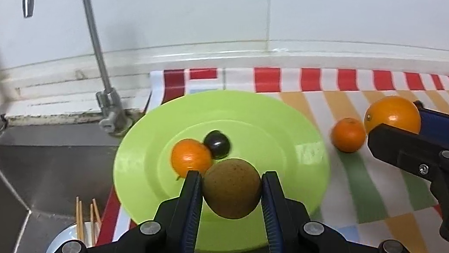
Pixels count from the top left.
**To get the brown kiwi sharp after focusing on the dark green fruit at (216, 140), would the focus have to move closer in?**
yes

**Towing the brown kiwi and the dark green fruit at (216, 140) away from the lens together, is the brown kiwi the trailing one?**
yes

